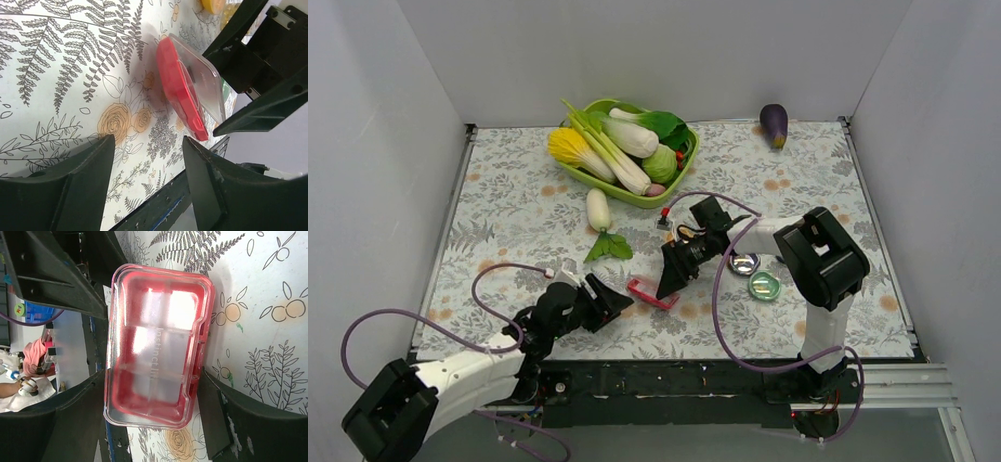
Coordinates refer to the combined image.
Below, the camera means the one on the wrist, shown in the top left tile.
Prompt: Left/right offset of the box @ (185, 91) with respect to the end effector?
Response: Right: 2.6 centimeters

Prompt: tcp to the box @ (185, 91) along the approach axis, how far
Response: Roughly 1.7 centimeters

